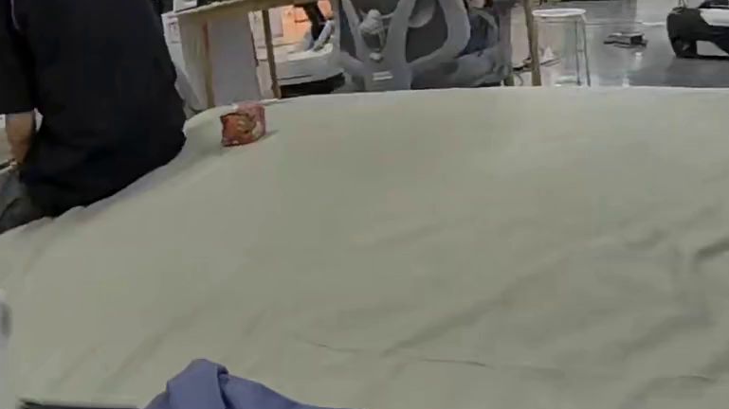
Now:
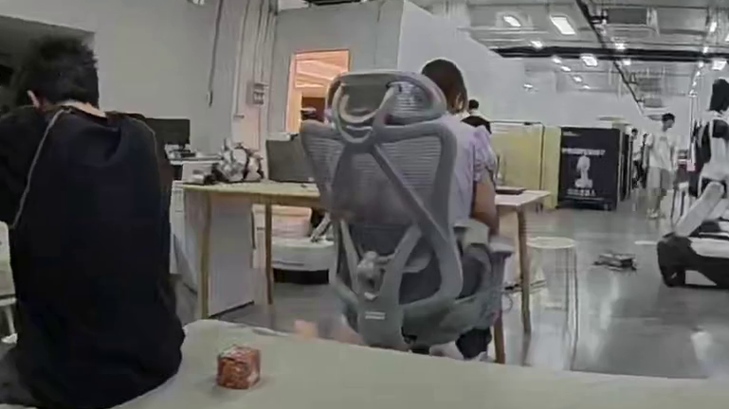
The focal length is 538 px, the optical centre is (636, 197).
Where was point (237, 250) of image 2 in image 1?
[240, 72]
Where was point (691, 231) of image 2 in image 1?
[700, 3]
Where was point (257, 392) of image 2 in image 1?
[263, 142]
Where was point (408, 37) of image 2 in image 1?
out of view
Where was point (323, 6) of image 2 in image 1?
out of view
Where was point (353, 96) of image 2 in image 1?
out of view
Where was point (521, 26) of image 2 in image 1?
out of view
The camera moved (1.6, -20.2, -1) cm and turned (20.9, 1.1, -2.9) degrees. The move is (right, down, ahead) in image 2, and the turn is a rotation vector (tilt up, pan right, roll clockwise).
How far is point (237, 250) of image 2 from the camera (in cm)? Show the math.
Same point in image 1: (240, 72)
Lens distortion: too large to triangulate
Depth ≈ 220.6 cm
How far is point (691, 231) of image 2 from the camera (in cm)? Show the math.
Same point in image 1: (700, 3)
Lens distortion: too large to triangulate
Depth ≈ 361.0 cm
